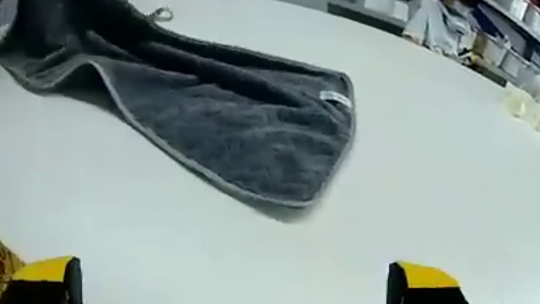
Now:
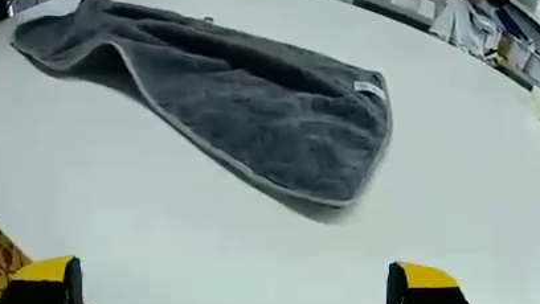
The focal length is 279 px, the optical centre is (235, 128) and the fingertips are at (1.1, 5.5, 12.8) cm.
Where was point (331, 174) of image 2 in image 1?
[294, 179]
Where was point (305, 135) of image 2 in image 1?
[270, 144]
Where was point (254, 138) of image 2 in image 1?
[223, 148]
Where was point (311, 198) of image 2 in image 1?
[275, 201]
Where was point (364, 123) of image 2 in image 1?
[327, 130]
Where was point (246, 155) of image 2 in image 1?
[216, 164]
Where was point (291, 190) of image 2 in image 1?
[257, 195]
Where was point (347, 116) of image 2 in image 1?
[311, 125]
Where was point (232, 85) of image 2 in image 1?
[203, 99]
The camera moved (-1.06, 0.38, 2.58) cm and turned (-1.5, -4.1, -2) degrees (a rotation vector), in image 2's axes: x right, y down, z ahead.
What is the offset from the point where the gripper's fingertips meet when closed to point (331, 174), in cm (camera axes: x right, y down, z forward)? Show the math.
Match in image 1: (294, 179)
Lens distortion: too large to triangulate
Depth ≈ 23.1 cm
Right of the camera ≈ 8.4 cm
Down from the camera ≈ 4.0 cm
Offset = (right, down, depth) − fingertips = (8.4, 4.0, 23.1) − (1.1, 5.5, 12.8) = (7.3, -1.5, 10.3) cm
Between the fingers? no
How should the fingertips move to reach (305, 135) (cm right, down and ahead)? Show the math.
Match in image 1: (270, 144)
Lens distortion: too large to triangulate
Depth ≈ 26.8 cm
Right of the camera = (x − centre x) × depth / focal length = (305 − 235) × 26.8 / 279 = 6.7 cm
Down from the camera = (y − centre y) × depth / focal length = (135 − 128) × 26.8 / 279 = 0.7 cm
Offset = (right, down, depth) − fingertips = (6.7, 0.7, 26.8) − (1.1, 5.5, 12.8) = (5.6, -4.8, 14.0) cm
Between the fingers? no
